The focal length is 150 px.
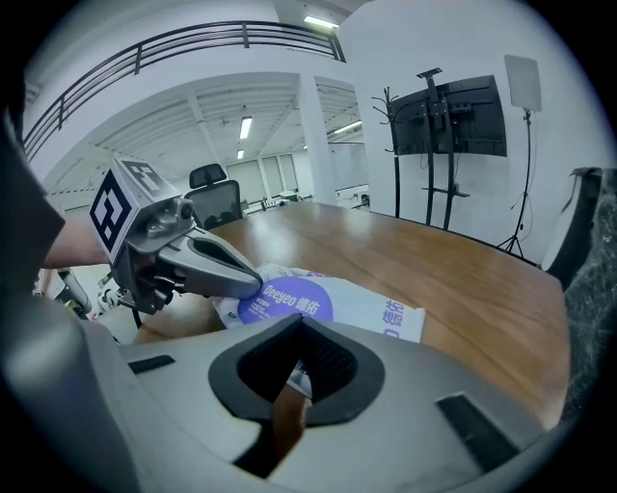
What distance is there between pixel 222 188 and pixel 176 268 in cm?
136.6

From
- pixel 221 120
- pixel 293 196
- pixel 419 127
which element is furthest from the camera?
pixel 293 196

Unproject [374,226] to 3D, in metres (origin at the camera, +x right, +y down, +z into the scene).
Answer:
(0.168, -0.044, 0.333)

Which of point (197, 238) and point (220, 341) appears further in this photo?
point (197, 238)

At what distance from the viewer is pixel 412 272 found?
0.584 feet

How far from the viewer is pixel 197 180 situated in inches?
42.63

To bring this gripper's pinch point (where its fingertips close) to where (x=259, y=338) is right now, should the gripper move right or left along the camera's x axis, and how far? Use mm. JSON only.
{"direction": "left", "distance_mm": 19}

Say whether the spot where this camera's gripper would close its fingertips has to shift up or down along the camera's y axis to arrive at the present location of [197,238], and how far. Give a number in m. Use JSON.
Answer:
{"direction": "up", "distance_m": 0.061}

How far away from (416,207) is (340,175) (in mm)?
1413

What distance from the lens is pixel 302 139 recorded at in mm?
4284

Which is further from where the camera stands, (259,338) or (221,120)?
(221,120)

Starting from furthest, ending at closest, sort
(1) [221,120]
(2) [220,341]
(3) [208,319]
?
(1) [221,120] → (3) [208,319] → (2) [220,341]

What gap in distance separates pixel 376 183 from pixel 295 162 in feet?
11.853

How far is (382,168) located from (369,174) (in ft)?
0.882

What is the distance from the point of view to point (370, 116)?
1617 mm

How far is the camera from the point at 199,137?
2439 millimetres

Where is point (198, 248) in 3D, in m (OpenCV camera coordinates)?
(-0.127, 0.005, 0.149)

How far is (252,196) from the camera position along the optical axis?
4.772m

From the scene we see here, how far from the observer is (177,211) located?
0.125 meters

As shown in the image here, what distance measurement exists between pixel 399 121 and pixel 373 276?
1954 millimetres

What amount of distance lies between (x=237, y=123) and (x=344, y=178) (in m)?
2.682

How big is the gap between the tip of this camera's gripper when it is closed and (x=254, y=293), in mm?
65

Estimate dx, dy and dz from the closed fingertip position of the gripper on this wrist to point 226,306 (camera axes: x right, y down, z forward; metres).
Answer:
(-0.084, 0.018, 0.041)

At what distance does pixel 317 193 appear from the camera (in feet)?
6.757

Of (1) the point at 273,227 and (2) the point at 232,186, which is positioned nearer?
(1) the point at 273,227

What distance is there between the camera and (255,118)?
8.496 feet

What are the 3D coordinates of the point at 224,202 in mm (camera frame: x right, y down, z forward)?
(-750, -389, 1216)
